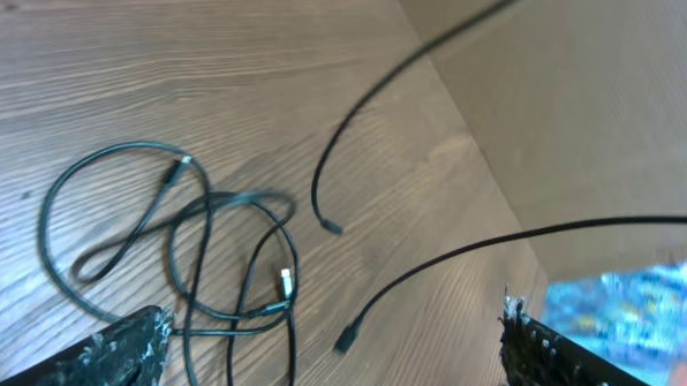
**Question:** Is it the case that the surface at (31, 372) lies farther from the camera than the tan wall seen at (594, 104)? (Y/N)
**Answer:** N

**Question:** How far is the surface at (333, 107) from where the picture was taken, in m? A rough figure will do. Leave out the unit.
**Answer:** 0.54

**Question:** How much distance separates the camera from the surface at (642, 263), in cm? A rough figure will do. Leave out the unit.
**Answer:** 80

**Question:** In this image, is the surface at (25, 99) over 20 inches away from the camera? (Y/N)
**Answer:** N

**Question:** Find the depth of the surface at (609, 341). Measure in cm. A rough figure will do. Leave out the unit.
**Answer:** 89

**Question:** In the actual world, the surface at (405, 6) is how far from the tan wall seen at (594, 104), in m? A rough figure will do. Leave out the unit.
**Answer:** 0.45

